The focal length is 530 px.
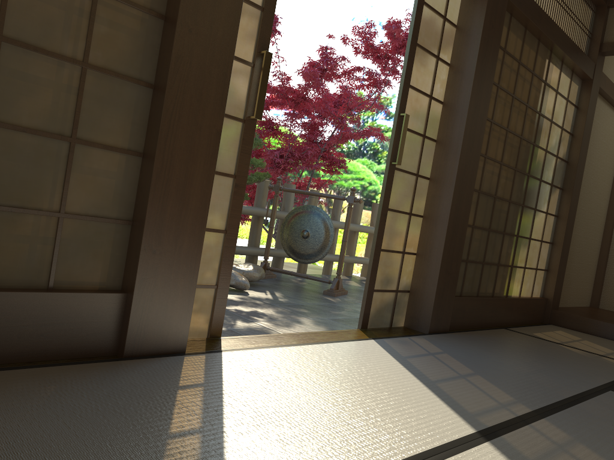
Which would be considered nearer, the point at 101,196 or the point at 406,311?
the point at 101,196

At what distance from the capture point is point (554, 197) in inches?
186

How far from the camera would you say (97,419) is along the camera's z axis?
1363 mm

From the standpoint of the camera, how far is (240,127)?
2357 mm

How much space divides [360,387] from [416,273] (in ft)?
5.17

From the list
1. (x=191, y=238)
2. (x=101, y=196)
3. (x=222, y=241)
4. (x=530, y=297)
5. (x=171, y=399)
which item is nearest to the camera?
(x=171, y=399)

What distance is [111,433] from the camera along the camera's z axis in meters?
1.30

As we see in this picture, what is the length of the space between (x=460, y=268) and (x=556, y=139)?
1.73 m

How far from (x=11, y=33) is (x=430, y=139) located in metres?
2.48

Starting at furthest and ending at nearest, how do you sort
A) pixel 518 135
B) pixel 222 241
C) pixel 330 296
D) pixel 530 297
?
pixel 330 296
pixel 530 297
pixel 518 135
pixel 222 241

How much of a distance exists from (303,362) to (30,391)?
1061mm

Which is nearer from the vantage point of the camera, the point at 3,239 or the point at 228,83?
the point at 3,239

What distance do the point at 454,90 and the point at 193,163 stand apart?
2063mm

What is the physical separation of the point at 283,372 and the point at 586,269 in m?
4.65

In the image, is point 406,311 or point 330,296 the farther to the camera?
point 330,296

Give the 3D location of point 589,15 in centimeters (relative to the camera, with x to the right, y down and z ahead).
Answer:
(250, -190, 471)

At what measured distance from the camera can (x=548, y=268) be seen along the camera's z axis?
4.86 metres

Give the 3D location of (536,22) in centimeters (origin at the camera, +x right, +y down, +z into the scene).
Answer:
(164, -149, 381)

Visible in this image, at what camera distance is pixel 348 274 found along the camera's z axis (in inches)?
280

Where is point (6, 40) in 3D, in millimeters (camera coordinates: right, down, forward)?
(-889, -562, 1575)

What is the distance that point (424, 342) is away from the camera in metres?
3.02

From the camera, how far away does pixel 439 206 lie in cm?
338

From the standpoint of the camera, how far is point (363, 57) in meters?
7.79
